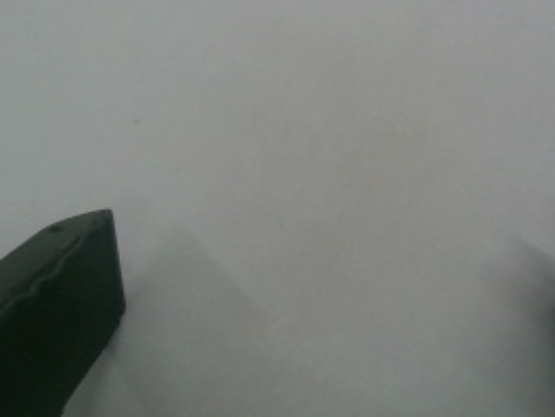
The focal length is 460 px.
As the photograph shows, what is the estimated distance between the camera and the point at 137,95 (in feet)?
0.415

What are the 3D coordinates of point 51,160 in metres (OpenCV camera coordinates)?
(-0.058, -0.012, 0.120)

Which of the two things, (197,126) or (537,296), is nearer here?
(537,296)

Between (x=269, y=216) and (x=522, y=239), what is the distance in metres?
0.060

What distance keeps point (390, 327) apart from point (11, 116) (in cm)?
11.3

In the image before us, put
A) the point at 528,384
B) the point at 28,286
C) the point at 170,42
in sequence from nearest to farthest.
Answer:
the point at 28,286 → the point at 528,384 → the point at 170,42

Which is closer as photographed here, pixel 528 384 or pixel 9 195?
pixel 528 384

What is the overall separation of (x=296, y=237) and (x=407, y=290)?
0.091ft

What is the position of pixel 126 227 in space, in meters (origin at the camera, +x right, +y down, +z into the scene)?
(-0.036, 0.004, 0.111)

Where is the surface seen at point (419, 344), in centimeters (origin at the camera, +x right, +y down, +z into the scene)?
(3.0, 2.9, 9.6)

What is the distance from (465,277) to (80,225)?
0.263 ft

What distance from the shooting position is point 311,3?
0.138 meters

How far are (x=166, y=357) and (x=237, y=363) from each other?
0.050ft

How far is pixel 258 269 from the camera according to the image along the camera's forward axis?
10.5 centimetres

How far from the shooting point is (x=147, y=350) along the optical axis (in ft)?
0.326

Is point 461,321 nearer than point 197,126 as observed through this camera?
Yes

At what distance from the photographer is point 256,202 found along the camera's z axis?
0.111 metres

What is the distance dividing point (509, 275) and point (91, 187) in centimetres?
10.2

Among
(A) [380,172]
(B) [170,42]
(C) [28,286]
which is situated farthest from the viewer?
(B) [170,42]

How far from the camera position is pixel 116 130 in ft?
0.401

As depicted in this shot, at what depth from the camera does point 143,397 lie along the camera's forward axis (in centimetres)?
9.6

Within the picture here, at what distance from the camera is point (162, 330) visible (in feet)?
0.331

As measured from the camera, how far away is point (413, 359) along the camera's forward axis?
0.309 feet
